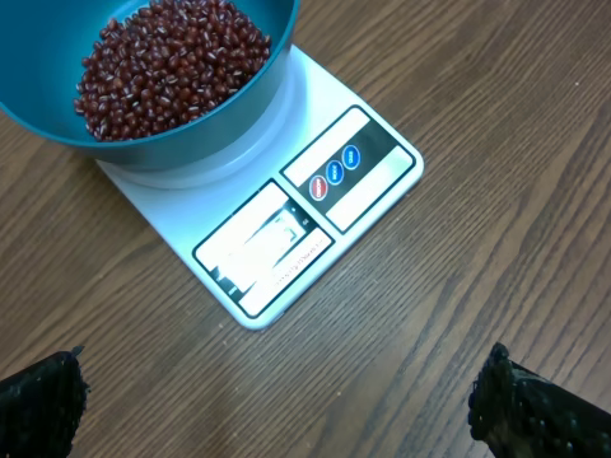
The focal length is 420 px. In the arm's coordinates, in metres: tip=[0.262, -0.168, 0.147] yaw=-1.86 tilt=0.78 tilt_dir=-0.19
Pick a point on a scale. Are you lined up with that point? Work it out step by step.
Scale: pixel (261, 211)
Going straight down, the gripper lands at: (311, 371)
Offset right in the image ≈ -0.028 m
Offset up in the image ≈ 0.092 m
Image right, in the arm's axes = (cos(yaw), sin(yaw)) = (cos(-1.86), sin(-1.86)) = (-0.285, -0.958)
Image up, in the arm's axes = (-sin(yaw), cos(yaw)) = (0.958, -0.285)
Move = offset right × image right + offset up × image up = -0.028 × (-0.285, -0.958) + 0.092 × (0.958, -0.285) = (0.096, 0.001) m
Goal = tip + move = (0.262, -0.168) + (0.096, 0.001) = (0.358, -0.167) m
Distance to move = √(0.096² + 0.001²) = 0.096 m
Lined up (within 0.02 m)? 0.096 ≥ 0.02, so no
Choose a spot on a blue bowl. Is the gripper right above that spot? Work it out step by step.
Blue bowl: pixel (35, 33)
Going straight down, the gripper lands at: (311, 371)
Offset right in the image ≈ -0.154 m
Offset up in the image ≈ 0.183 m
Image right, in the arm's axes = (cos(yaw), sin(yaw)) = (cos(-1.86), sin(-1.86)) = (-0.285, -0.958)
Image up, in the arm's axes = (-sin(yaw), cos(yaw)) = (0.958, -0.285)
Move = offset right × image right + offset up × image up = -0.154 × (-0.285, -0.958) + 0.183 × (0.958, -0.285) = (0.219, 0.095) m
Goal = tip + move = (0.262, -0.168) + (0.219, 0.095) = (0.481, -0.073) m
Distance to move = √(0.219² + 0.095²) = 0.239 m
Lined up (within 0.02 m)? 0.239 ≥ 0.02, so no
